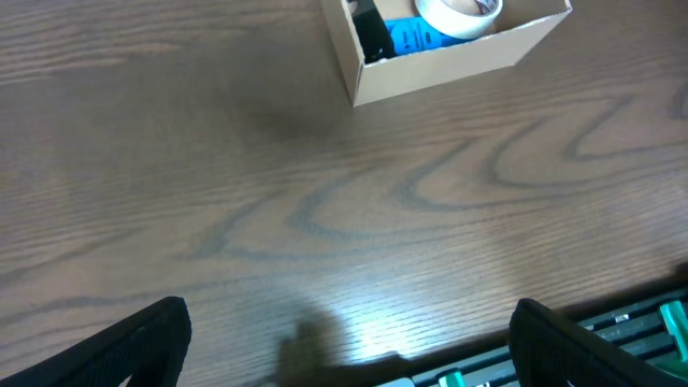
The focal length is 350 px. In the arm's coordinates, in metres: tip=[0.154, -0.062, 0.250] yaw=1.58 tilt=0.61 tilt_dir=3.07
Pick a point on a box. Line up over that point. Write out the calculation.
Box: pixel (381, 80)
Going straight down, the gripper lands at: (330, 265)
Error right in the picture ~ 0.041 m
Error up in the picture ~ 0.167 m
Picture right, in the arm's axes = (cos(yaw), sin(yaw)) = (cos(1.58), sin(1.58)) = (-0.009, 1.000)
Picture up, in the arm's axes = (-sin(yaw), cos(yaw)) = (-1.000, -0.009)
Move = error right * picture right + error up * picture up = 0.041 * (-0.009, 1.000) + 0.167 * (-1.000, -0.009) = (-0.167, 0.039) m
Target = tip + move = (0.154, -0.062) + (-0.167, 0.039) = (-0.013, -0.023) m
Length of the move = sqrt((-0.167)**2 + 0.039**2) = 0.171 m
Already lined up (within 0.02 m)? 0.171 >= 0.02, so no
